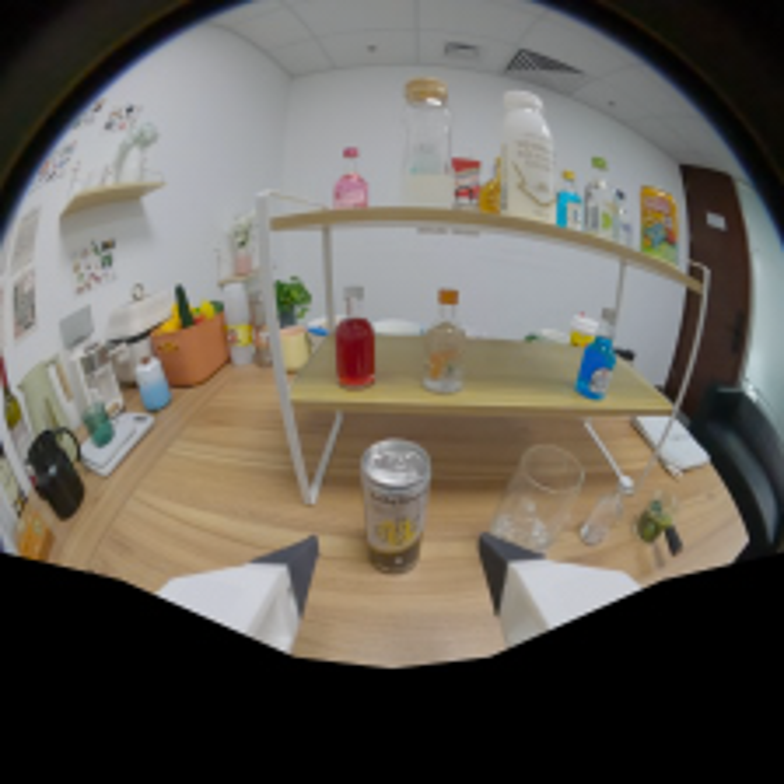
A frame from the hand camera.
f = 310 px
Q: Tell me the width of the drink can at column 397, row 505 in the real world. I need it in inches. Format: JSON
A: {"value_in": 1.8}
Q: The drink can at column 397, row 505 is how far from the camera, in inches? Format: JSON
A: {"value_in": 8.5}
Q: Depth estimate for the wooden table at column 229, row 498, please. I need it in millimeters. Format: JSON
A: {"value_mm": 361}
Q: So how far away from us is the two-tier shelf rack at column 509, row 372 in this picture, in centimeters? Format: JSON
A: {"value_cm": 34.1}
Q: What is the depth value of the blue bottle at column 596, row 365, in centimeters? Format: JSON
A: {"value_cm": 26.8}
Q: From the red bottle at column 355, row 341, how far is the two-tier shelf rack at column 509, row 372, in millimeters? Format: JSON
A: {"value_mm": 184}
